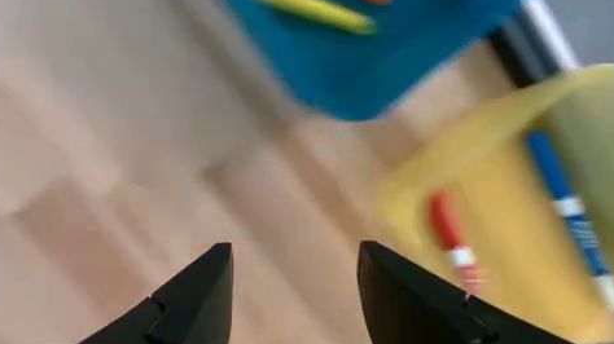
- If objects are stored in an array ordered by image column, with index 0 at the left, which gets index 0: the blue marker seen at column 568, row 203 or the red marker seen at column 443, row 223?
- the red marker
- Is it true that the red marker seen at column 443, row 223 is anywhere but the left half of the image?
- yes
